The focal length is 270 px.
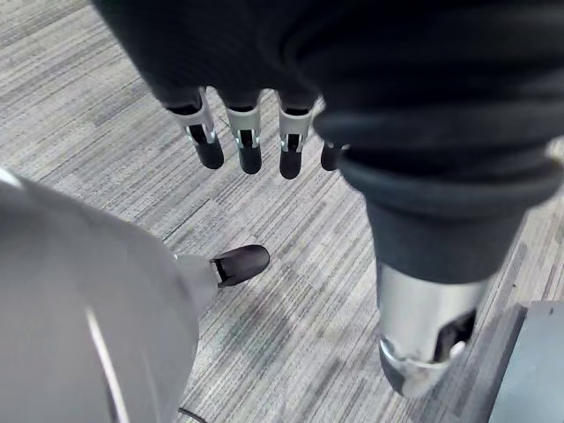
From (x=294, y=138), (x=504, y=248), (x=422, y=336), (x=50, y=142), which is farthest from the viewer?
(x=50, y=142)

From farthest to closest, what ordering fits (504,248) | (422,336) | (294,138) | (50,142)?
(50,142) → (294,138) → (422,336) → (504,248)

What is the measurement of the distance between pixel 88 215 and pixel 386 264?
18.7 centimetres

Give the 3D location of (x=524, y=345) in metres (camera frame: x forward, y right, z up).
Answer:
(0.588, 0.528, -0.278)

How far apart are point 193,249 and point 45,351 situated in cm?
36.4

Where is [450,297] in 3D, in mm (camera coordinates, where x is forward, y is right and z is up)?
(97, 59, -28)

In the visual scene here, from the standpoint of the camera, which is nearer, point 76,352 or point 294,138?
point 76,352

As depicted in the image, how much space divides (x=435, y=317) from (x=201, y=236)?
1.441ft

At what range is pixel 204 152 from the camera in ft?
0.540

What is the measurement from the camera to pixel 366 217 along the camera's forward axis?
1.860 ft

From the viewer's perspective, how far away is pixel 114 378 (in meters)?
0.141

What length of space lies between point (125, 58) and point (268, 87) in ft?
2.028

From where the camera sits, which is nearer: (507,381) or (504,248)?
(504,248)

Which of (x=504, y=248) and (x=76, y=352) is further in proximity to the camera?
(x=76, y=352)

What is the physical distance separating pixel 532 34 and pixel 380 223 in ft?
0.144

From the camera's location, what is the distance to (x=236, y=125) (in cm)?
17.4

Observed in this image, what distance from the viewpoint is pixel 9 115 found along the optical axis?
45.5 cm

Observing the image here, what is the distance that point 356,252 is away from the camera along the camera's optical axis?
543 millimetres

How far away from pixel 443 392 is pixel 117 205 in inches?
27.68

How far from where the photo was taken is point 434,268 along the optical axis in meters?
0.067

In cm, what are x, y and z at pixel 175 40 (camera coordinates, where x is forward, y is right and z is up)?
(6.1, -2.6, 4.1)

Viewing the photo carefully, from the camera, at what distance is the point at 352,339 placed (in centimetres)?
50.2

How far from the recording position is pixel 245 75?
0.225 feet
